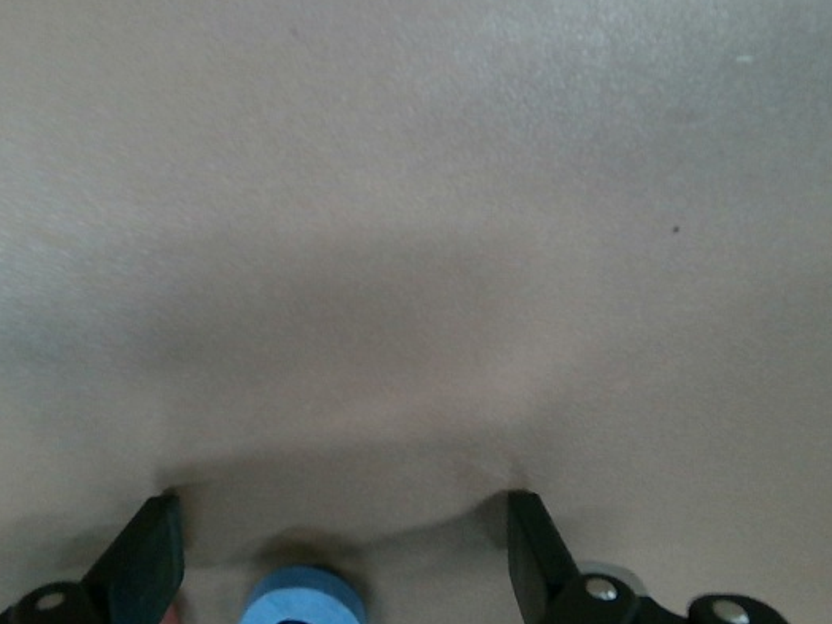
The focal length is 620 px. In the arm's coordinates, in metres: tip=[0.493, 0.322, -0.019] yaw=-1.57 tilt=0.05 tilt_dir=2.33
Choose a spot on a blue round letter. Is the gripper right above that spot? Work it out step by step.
Blue round letter: pixel (299, 621)
Where the gripper would land: (344, 510)
Error right in the picture ≈ -0.010 m
Error up in the picture ≈ -0.019 m
Picture right, in the arm's axes = (cos(yaw), sin(yaw)) = (cos(-1.57), sin(-1.57)) = (0.001, -1.000)
Picture up, in the arm's axes = (-sin(yaw), cos(yaw)) = (1.000, 0.001)
Move = error right × picture right + error up × picture up = -0.010 × (0.001, -1.000) + (-0.019) × (1.000, 0.001) = (-0.019, 0.010) m
New position = tip + move = (0.493, 0.322) + (-0.019, 0.010) = (0.474, 0.332) m
Length of the move = √((-0.019)² + 0.010²) = 0.021 m
Lined up (within 0.02 m)? 0.021 ≥ 0.02, so no
